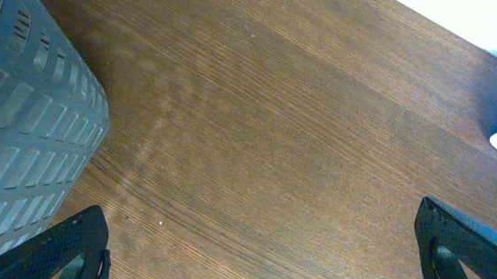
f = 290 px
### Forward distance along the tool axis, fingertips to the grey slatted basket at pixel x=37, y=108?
The grey slatted basket: 0.093 m.

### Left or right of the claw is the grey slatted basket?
Should be left.

